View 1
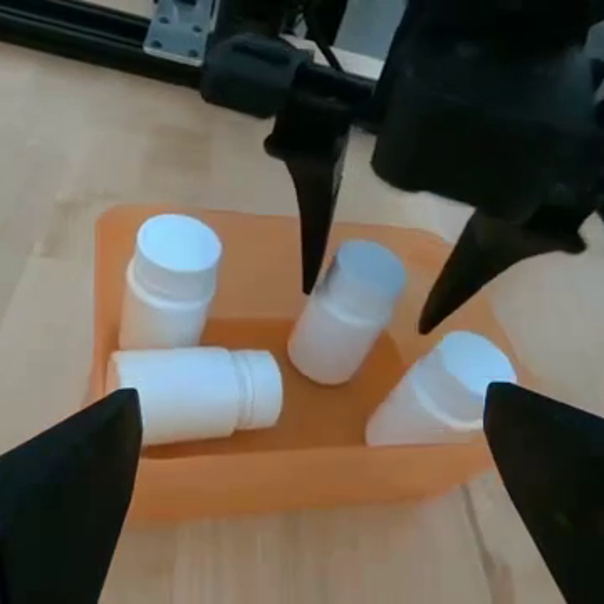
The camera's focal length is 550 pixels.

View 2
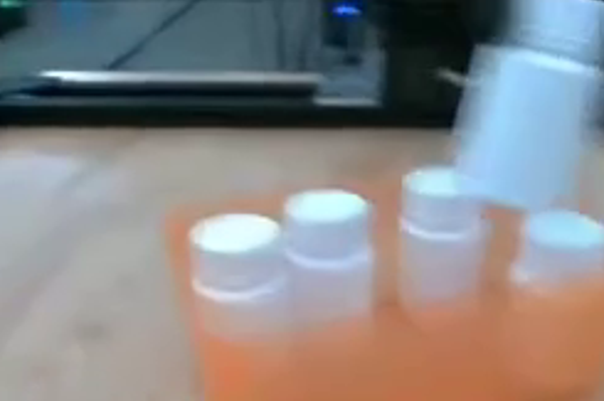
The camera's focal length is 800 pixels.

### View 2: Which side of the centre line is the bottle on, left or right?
Right

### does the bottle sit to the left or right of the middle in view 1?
Left

